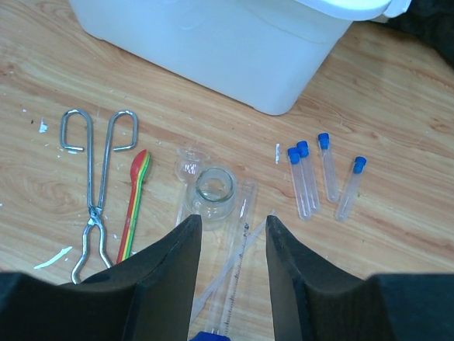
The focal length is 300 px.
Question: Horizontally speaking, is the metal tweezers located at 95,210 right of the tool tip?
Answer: No.

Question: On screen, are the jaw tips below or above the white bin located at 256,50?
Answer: Below.

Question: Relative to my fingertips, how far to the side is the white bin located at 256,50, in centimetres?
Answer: 1.6 centimetres right.

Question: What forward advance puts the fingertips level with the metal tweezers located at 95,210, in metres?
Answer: 0.088 metres.

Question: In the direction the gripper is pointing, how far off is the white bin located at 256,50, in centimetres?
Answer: 18.9 centimetres.

